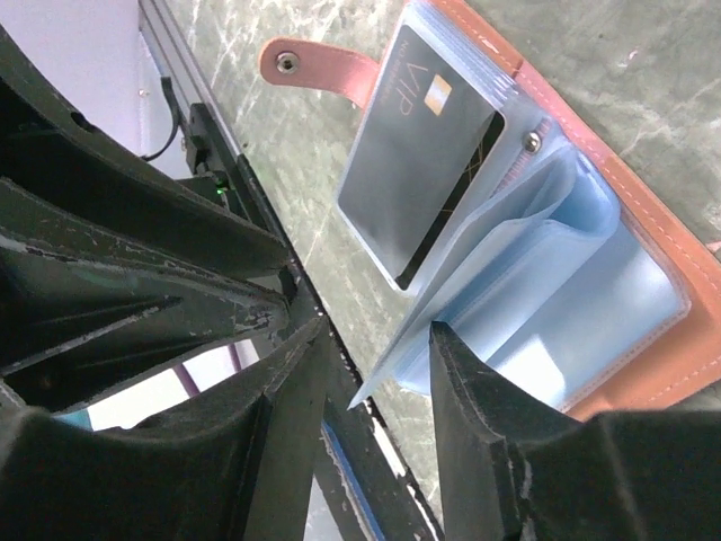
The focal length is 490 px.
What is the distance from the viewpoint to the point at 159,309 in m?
0.155

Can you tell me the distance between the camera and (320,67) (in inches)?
8.44

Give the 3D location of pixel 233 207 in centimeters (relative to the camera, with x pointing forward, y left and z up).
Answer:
(36.7, 9.3, 4.6)

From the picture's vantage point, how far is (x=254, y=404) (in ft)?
0.272

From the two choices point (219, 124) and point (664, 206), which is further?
point (219, 124)

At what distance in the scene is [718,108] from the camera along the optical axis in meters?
0.105

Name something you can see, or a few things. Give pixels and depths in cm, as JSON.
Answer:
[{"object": "fanned light-blue sleeves", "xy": [540, 282], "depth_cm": 13.8}]

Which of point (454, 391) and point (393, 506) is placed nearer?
point (454, 391)

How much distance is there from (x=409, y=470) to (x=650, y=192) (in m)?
0.190

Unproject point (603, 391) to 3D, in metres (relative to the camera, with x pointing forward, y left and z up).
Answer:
(0.138, -0.071, -0.036)

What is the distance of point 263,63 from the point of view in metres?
0.208

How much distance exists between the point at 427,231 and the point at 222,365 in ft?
1.196

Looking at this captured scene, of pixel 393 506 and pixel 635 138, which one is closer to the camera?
pixel 635 138

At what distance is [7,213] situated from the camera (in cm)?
12.1

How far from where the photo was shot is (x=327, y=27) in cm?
23.7

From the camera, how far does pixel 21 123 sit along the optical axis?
0.151 metres

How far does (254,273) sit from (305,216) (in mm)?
110

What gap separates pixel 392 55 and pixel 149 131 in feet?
1.729
